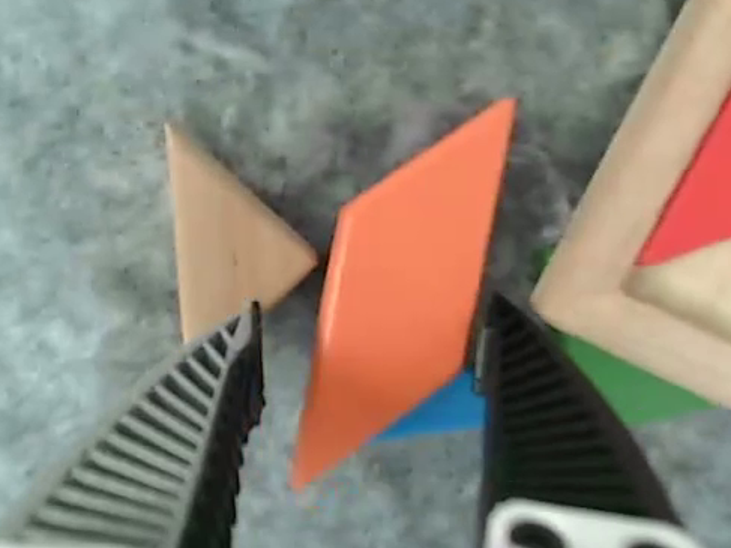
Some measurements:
Which is further into the scene, the orange parallelogram seen at <403, 289> or the point at <51, 512>? Use a full sentence.
=> In terms of distance to the camera, between the orange parallelogram seen at <403, 289> and the point at <51, 512> the larger belongs to the orange parallelogram seen at <403, 289>.
For the log: distance between the orange parallelogram seen at <403, 289> and the plain wooden triangle seen at <222, 243>? Use a full sentence.
=> The vector from the orange parallelogram seen at <403, 289> to the plain wooden triangle seen at <222, 243> has a length of 0.033 m.
depth from camera for the plain wooden triangle seen at <222, 243>
Use a full sentence.
=> Looking through the camera, the plain wooden triangle seen at <222, 243> is about 0.119 m away.
Out of the point at <460, 192> and the point at <194, 532>, which one is the farther away? Use a full sentence.
=> Out of the point at <460, 192> and the point at <194, 532>, the one further from the camera is the point at <460, 192>.
